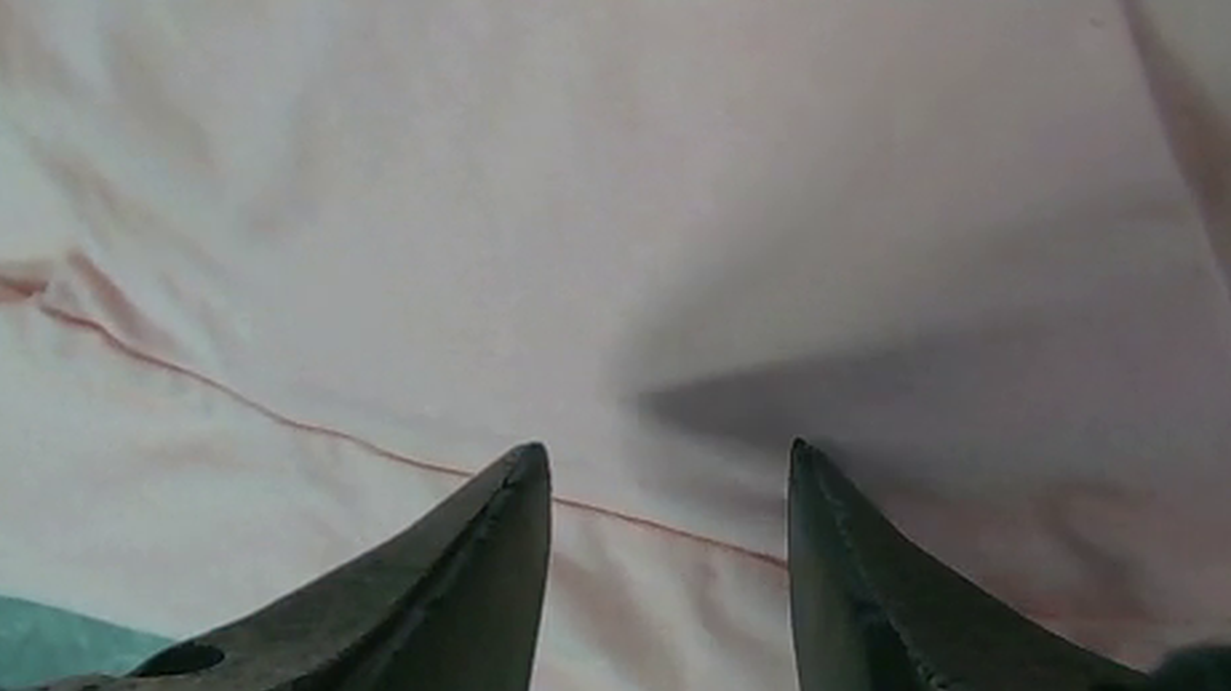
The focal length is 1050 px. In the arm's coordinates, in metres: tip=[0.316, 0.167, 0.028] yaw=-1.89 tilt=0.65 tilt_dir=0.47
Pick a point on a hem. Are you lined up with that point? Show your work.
Hem: pixel (631, 510)
Spot straight below the gripper: (717, 425)
Gap right in the image ≈ -0.016 m
Gap up in the image ≈ -0.020 m
Image right, in the arm's axes = (cos(yaw), sin(yaw)) = (cos(-1.89), sin(-1.89)) = (-0.314, -0.949)
Image up, in the arm's axes = (-sin(yaw), cos(yaw)) = (0.949, -0.314)
Move = gap right × image right + gap up × image up = -0.016 × (-0.314, -0.949) + (-0.020) × (0.949, -0.314) = (-0.014, 0.021) m
Target = tip + move = (0.316, 0.167) + (-0.014, 0.021) = (0.302, 0.188) m
Length of the move = √((-0.014)² + 0.021²) = 0.025 m
Lined up (within 0.02 m)? 0.025 ≥ 0.02, so no
